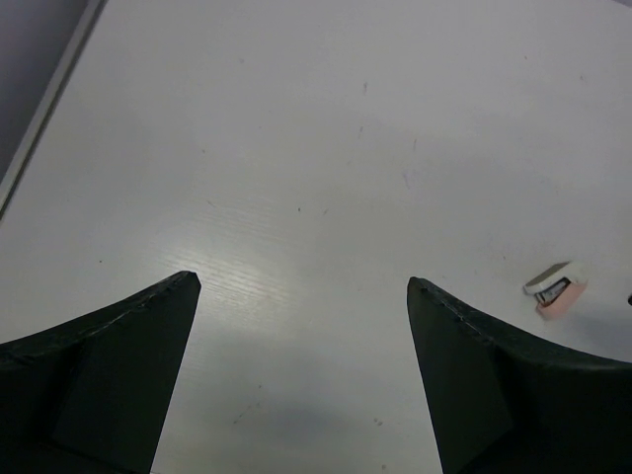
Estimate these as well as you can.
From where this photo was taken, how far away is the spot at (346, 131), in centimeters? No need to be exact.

42 centimeters

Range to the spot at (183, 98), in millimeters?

401 millimeters

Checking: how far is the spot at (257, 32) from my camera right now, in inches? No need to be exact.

17 inches

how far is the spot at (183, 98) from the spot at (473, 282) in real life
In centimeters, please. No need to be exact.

36 centimeters

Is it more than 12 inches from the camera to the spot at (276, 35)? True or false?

True

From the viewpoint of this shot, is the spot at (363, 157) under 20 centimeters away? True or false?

False

